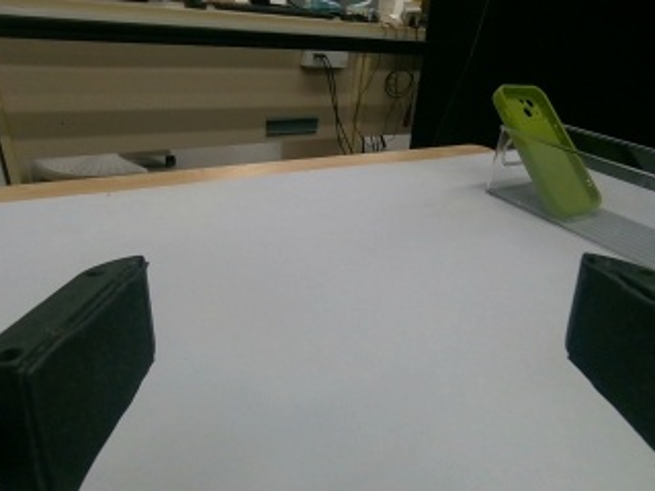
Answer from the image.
The range from the camera to pixel <217, 95> is 143.6 cm.
From the look of it, pixel <406, 447> is 19.5 cm from the camera.
The depth of pixel <209, 373> is 22.0 cm.
Seen from the camera, pixel <150, 254> lies at a depth of 31.3 cm.
The distance of pixel <150, 254> from pixel <217, 95> is about 125.1 cm.
The Euclidean distance from pixel <209, 373> to pixel <168, 451> measures 4.6 cm.
